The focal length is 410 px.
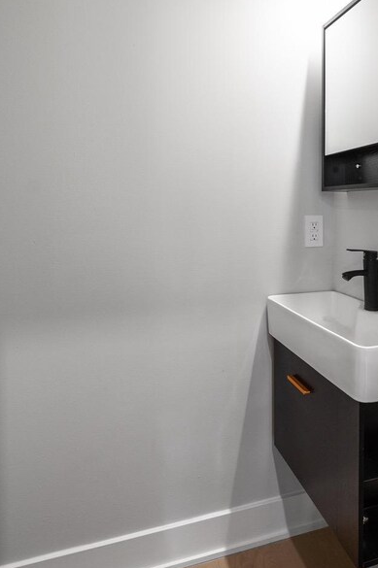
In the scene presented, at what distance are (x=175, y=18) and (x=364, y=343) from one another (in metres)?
1.15

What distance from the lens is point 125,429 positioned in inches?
57.1

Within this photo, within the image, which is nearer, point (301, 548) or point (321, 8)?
point (321, 8)

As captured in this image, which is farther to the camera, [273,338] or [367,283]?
[273,338]

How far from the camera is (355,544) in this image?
108 cm

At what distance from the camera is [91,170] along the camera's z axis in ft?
4.18

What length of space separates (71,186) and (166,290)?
0.46 metres

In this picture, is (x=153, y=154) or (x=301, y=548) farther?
(x=301, y=548)

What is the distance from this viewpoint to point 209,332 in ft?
4.79

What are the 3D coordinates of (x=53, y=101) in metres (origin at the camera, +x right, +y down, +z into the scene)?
(-0.41, -0.57, 1.21)

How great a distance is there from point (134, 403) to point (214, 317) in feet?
1.24

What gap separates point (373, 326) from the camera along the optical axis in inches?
45.0

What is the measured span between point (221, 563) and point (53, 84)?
5.49 feet

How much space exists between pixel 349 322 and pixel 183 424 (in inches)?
26.3

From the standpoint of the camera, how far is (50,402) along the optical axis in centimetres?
138

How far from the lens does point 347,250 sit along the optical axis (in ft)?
4.64

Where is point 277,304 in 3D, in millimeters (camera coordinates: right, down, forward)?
(307, 62, 1403)

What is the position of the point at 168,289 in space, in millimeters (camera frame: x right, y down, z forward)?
(-64, 10, 1399)

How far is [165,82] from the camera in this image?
4.14ft

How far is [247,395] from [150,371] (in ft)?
1.22

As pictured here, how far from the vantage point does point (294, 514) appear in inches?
64.7
